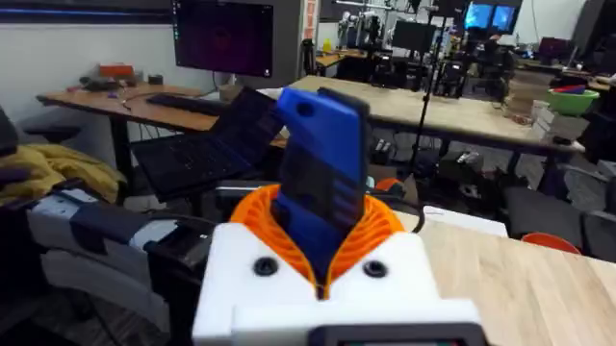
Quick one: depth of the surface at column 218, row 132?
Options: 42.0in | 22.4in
42.0in
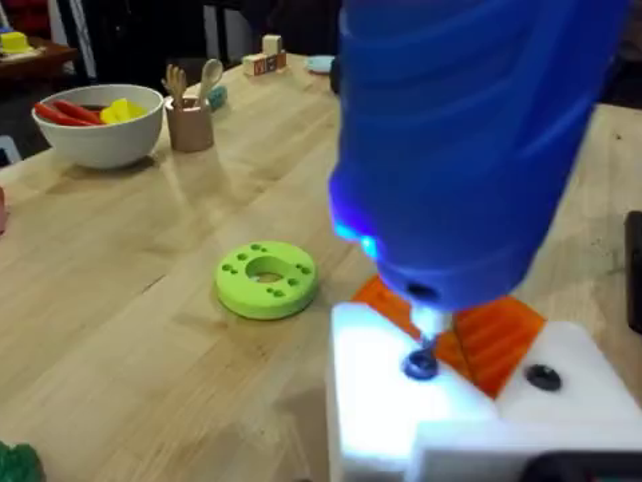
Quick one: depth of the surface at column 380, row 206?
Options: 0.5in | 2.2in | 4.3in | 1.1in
4.3in
